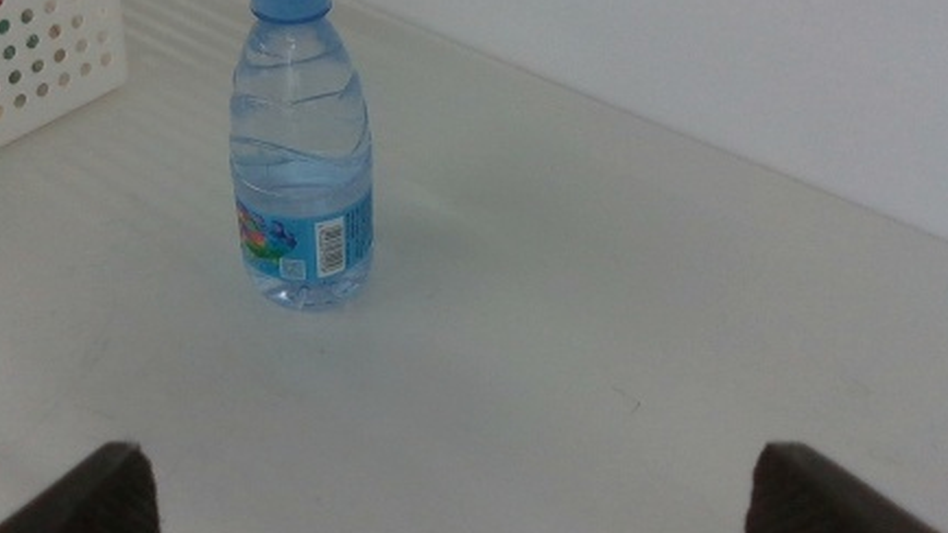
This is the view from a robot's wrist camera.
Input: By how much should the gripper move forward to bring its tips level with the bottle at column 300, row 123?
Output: About 0.303 meters, forward only.
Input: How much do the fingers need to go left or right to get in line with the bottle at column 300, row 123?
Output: Roughly 0.051 meters to the left.
